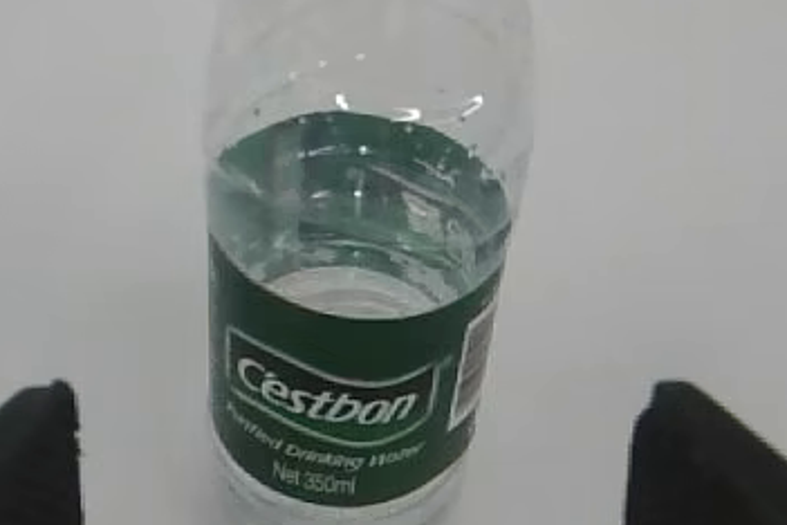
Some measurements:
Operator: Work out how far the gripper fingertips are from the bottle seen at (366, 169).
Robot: The gap is 6.7 cm.
